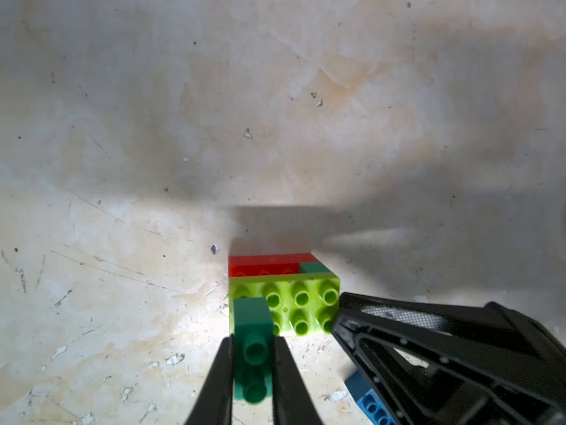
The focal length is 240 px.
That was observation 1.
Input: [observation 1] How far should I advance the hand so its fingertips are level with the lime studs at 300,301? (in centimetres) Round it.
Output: 4
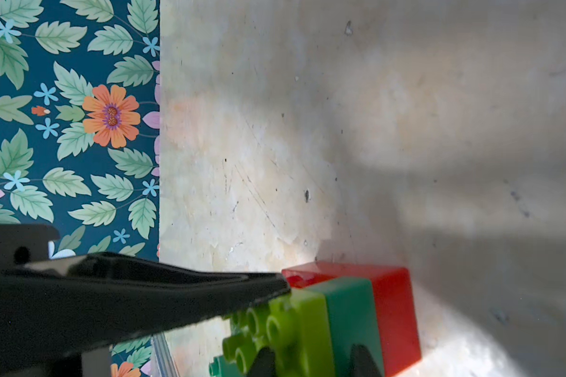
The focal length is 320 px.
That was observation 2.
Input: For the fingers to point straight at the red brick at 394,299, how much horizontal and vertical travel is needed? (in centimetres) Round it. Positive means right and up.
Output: [+3, +0]
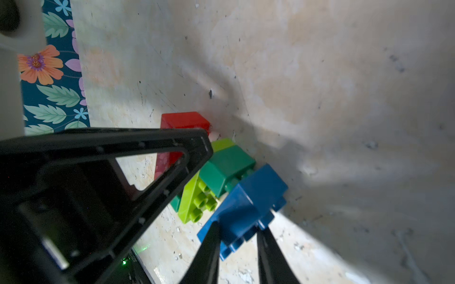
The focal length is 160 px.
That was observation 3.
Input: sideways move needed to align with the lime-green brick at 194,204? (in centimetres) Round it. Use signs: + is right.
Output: -3
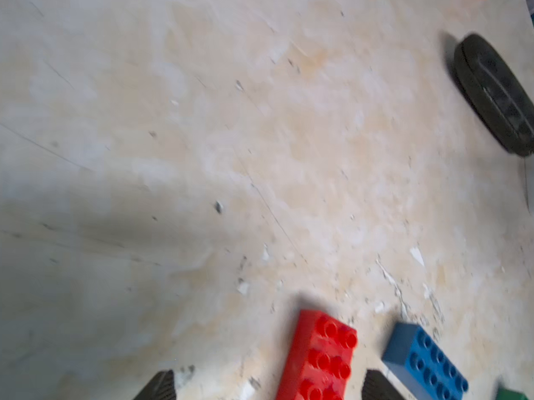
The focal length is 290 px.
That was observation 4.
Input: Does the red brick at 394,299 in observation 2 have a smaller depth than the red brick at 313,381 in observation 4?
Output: Yes
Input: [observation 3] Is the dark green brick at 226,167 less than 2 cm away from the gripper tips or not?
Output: No
